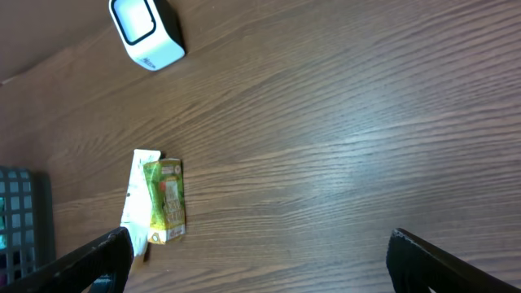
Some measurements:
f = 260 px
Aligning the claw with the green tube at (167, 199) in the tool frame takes 14.9cm left and 18.7cm down.
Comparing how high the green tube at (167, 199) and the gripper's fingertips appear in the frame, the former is higher.
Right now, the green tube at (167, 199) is 36.8cm from the gripper tips.
